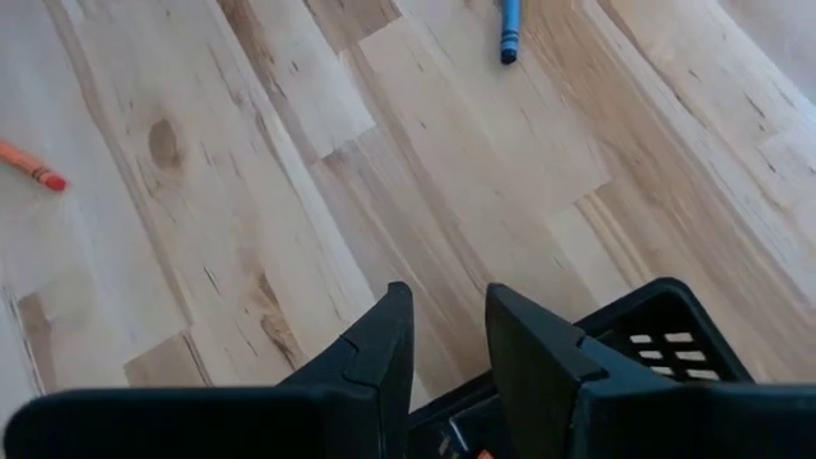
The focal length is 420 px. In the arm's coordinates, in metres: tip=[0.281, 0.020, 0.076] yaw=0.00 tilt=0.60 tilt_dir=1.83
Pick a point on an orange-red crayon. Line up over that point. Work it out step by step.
Orange-red crayon: at (15, 157)
Spot straight below the gripper: (471, 309)
Gap right in the image ≈ -0.259 m
Gap up in the image ≈ 0.085 m
Image right, in the arm's axes = (cos(yaw), sin(yaw)) = (cos(0.00), sin(0.00)) = (1.000, 0.000)
Image up, in the arm's axes = (-sin(yaw), cos(yaw)) = (0.000, 1.000)
Move = gap right * image right + gap up * image up = -0.259 * (1.000, 0.000) + 0.085 * (0.000, 1.000) = (-0.259, 0.085) m
New position = tip + move = (0.281, 0.020) + (-0.259, 0.085) = (0.022, 0.105) m
Distance to move = sqrt((-0.259)^2 + 0.085^2) = 0.273 m
Lined up to begin with (within 0.02 m)? 0.273 >= 0.02, so no
